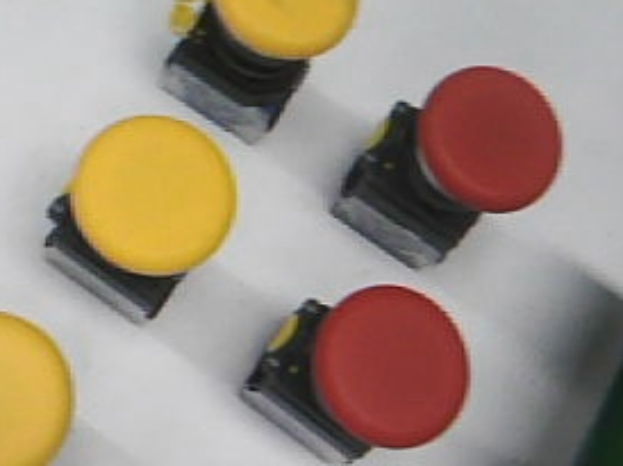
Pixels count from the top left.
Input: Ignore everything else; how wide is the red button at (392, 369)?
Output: 1.4 inches.
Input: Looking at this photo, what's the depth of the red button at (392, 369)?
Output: 10.2 inches.
